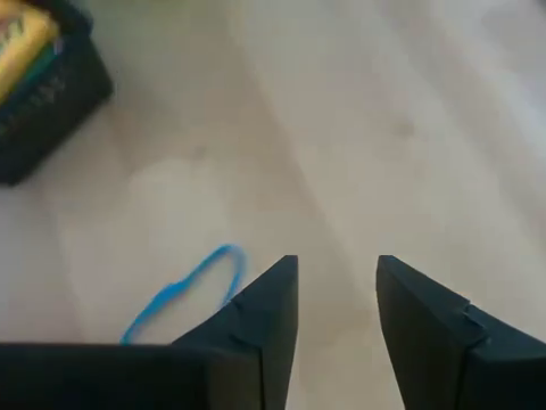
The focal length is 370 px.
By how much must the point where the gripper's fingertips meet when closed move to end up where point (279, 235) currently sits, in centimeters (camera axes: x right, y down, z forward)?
(-1.5, -0.4, 8.9)

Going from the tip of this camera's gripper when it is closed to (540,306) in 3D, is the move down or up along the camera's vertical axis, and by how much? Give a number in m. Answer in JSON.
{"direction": "down", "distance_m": 0.030}

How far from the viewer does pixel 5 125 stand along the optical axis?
7.64 inches

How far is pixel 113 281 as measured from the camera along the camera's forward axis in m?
0.204

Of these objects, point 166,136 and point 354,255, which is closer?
point 354,255

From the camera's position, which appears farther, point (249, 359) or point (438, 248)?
point (438, 248)

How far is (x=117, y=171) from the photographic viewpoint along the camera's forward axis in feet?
0.734

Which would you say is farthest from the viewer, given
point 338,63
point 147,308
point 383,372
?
point 338,63

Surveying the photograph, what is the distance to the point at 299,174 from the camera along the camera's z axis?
20.6 cm

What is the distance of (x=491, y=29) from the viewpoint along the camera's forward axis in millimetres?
217

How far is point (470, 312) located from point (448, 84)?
0.182 m

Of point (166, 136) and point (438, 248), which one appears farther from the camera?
point (166, 136)

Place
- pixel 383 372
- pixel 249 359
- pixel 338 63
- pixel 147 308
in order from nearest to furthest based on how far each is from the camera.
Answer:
pixel 249 359 < pixel 383 372 < pixel 147 308 < pixel 338 63

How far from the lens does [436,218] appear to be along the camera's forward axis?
18.8 cm

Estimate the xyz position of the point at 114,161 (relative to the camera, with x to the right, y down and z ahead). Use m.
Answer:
(-0.093, -0.026, 0.226)

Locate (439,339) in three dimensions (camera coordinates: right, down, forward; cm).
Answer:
(3.0, 2.4, 6.4)

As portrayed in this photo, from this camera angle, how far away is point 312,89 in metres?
0.222

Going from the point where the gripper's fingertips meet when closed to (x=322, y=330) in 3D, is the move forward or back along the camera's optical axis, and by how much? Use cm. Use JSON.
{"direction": "forward", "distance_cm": 7.2}

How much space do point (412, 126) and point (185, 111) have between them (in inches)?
5.32

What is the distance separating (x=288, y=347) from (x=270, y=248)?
0.371 ft

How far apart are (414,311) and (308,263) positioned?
0.382ft

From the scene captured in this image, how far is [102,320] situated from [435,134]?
8.11 inches

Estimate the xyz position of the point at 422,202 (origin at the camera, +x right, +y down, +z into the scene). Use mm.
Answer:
(80, -2, 191)

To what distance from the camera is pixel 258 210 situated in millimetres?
203

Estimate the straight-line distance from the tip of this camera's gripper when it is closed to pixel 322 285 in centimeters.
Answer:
8.1

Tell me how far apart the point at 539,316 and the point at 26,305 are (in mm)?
264

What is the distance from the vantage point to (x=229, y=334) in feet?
0.202
